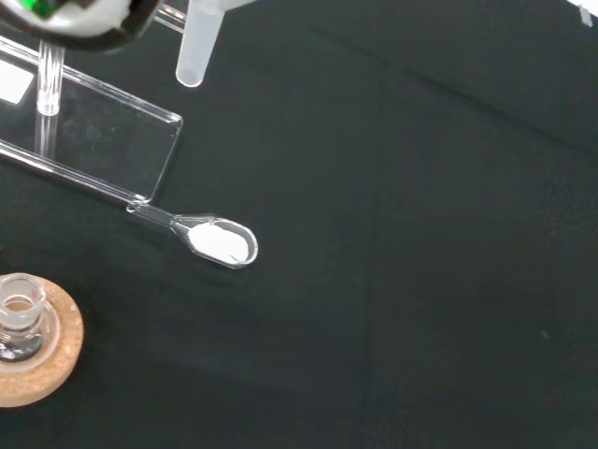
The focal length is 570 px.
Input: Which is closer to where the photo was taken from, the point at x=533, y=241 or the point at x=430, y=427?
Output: point at x=430, y=427
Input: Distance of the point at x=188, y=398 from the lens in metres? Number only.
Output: 0.405
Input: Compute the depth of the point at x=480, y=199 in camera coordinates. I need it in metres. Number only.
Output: 0.629
